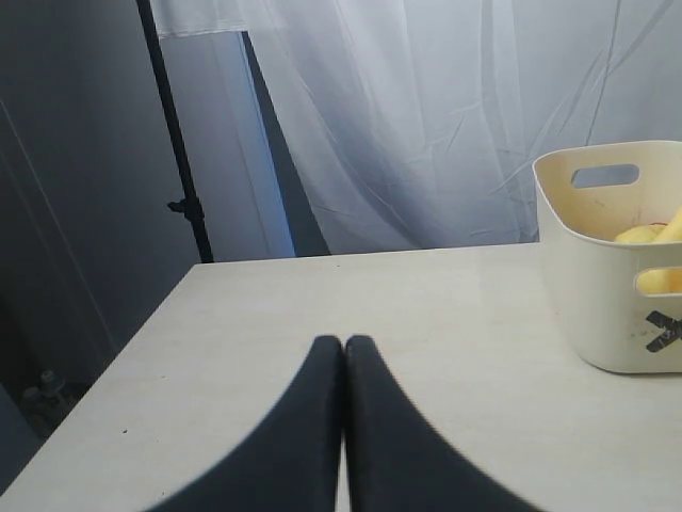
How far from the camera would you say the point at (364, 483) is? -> approximately 0.066 m
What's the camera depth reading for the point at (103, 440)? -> approximately 0.530 m
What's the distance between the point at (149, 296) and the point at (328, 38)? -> approximately 0.732 m
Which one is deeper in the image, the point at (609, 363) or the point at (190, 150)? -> the point at (190, 150)
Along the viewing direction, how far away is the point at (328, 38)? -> approximately 0.877 m
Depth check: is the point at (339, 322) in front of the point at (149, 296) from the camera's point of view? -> yep
